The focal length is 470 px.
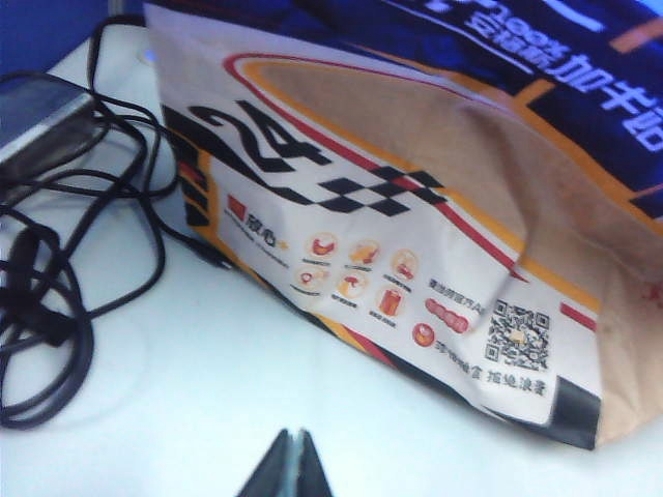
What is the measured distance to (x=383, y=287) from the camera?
0.253m

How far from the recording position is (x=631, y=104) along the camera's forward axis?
0.173 m

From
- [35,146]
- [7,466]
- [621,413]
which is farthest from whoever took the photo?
[35,146]

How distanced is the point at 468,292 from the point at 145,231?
0.663 feet

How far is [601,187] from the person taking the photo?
21.7 centimetres

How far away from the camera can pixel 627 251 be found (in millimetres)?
245

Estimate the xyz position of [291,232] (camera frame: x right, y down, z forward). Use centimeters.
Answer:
(-2.5, -0.9, 24.3)

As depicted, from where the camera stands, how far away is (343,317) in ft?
0.868

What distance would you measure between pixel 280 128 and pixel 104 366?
0.140 meters

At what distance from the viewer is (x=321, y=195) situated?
23.0cm

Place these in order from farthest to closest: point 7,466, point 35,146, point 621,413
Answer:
point 35,146 > point 621,413 > point 7,466

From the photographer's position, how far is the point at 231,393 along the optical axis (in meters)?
0.230

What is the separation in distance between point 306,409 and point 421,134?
14.4cm

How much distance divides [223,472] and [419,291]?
0.125 m

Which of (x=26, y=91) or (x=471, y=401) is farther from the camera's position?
(x=26, y=91)

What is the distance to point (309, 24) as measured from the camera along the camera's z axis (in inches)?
7.24

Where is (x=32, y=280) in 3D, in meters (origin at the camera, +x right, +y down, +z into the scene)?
(-0.161, 0.016, 0.247)

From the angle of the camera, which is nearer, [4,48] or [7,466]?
[7,466]

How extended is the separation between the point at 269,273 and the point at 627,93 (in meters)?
0.188

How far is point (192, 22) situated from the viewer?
0.631 ft

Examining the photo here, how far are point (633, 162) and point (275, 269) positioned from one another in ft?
0.586

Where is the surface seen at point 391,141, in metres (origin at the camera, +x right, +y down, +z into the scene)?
(0.023, -0.049, 0.214)
